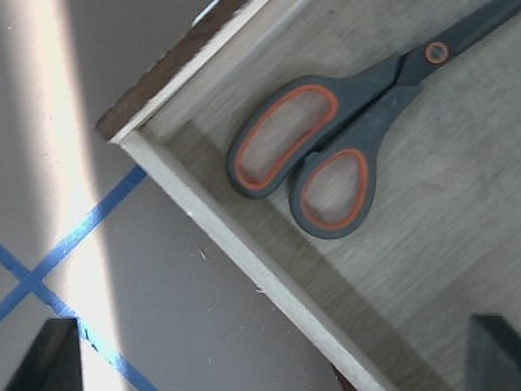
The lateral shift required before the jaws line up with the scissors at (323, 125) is 31mm right.
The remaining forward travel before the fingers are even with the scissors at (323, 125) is 161mm.
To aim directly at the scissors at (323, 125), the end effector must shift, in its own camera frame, up.
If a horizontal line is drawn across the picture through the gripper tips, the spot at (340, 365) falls below it.
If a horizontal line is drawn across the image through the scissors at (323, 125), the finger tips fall below it.
